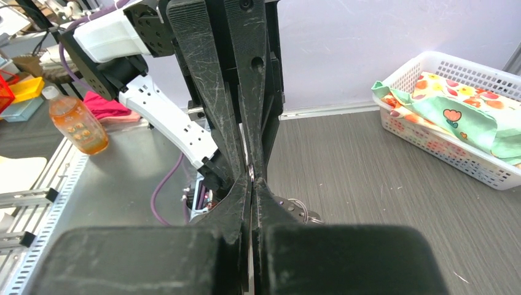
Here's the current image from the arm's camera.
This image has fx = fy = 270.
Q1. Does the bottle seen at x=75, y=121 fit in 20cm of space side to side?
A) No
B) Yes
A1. B

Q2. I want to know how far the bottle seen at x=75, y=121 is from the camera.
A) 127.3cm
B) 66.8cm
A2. B

